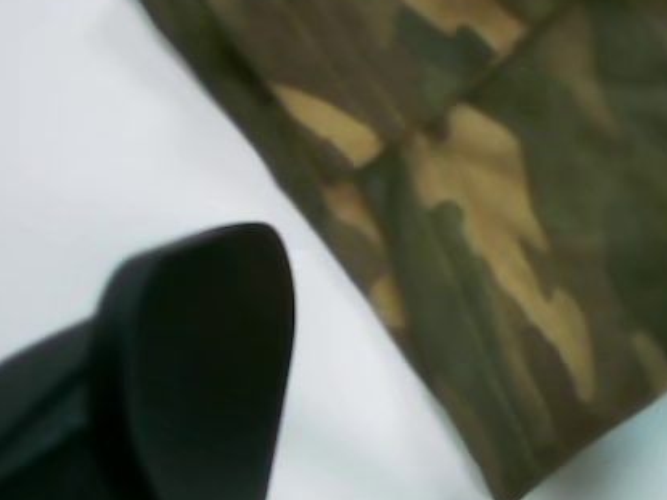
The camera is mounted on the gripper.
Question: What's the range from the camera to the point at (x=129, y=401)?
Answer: approx. 3.3 inches

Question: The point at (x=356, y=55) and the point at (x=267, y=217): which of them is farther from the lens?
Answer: the point at (x=267, y=217)

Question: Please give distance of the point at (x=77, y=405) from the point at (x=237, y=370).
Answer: approx. 0.8 inches

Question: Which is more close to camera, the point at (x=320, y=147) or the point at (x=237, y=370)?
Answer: the point at (x=237, y=370)

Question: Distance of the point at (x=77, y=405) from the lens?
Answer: approx. 3.3 inches

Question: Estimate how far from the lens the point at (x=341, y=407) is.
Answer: approx. 7.8 inches

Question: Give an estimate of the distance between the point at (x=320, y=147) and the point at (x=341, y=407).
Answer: approx. 2.2 inches

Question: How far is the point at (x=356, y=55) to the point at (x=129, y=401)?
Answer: approx. 4.6 inches

